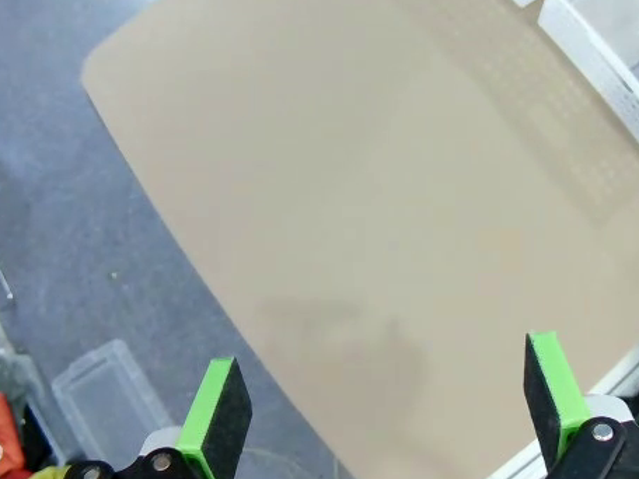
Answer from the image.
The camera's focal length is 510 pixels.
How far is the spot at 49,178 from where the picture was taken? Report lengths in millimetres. Its depth is about 1507 millimetres.
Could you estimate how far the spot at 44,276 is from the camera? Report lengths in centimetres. Its depth is about 147.0 centimetres.
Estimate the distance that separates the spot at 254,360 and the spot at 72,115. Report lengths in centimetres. I'd say 99.0 centimetres.
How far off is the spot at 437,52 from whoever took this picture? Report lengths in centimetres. Looks like 47.4 centimetres.
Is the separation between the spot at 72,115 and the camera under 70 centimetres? No.
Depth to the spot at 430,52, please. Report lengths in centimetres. Roughly 47.5 centimetres from the viewpoint.
